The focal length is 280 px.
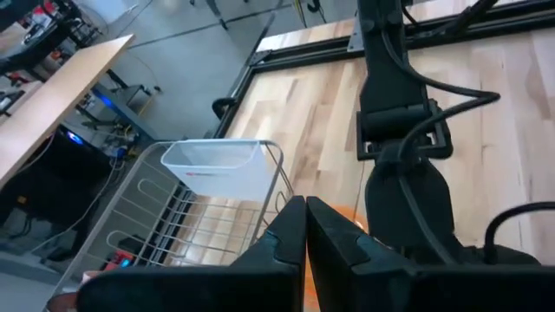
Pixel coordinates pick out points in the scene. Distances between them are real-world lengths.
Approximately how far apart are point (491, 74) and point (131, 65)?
374.4 centimetres

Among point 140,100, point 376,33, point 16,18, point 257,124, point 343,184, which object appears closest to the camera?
point 376,33

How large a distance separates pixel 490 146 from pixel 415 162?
12.33 inches

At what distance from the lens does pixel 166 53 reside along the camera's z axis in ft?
11.273

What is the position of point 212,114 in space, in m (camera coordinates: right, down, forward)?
(-0.548, -0.359, 2.297)

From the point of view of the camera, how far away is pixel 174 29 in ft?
12.365

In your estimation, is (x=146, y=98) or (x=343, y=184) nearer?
(x=343, y=184)

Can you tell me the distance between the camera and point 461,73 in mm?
527

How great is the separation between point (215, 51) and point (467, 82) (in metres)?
2.807

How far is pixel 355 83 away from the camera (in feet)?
2.061

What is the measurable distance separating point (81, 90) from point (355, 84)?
1.632m

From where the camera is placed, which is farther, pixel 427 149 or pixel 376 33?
pixel 376 33

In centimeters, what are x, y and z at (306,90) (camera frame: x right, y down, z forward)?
(6.5, -16.6, 68.3)

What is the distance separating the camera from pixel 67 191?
203.6cm

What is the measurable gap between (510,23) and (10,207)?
2.435 m

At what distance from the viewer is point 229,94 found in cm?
237.5

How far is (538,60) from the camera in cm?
47.7

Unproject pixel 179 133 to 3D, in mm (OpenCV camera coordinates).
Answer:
(-835, -215, 2342)

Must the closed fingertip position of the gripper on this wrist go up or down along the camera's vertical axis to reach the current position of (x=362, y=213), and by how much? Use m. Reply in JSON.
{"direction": "down", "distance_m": 0.069}

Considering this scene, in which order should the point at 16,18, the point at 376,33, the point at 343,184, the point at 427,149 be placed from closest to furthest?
the point at 427,149 → the point at 376,33 → the point at 343,184 → the point at 16,18

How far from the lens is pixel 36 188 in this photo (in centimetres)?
185.9

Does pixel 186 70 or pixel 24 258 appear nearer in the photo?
pixel 24 258

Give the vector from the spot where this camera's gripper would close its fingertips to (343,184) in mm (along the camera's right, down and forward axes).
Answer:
(102, 26, 384)

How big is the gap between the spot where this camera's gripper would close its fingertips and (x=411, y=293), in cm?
7.2

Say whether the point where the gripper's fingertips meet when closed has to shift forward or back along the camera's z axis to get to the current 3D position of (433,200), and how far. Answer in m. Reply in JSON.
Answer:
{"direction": "forward", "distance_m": 0.092}

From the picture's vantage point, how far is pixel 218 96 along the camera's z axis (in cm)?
242.2

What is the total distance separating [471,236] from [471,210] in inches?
1.49
